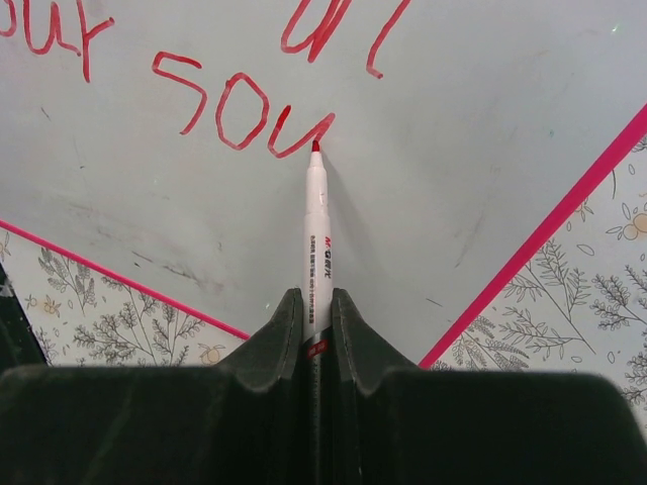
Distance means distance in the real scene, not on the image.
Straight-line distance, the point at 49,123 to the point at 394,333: 204mm.
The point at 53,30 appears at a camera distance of 164mm.
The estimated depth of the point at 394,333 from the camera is 206mm.
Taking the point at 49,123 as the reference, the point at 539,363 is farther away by 55mm.
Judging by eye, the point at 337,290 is 134mm from the camera.
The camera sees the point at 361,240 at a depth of 177mm.
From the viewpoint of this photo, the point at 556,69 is 116mm away.
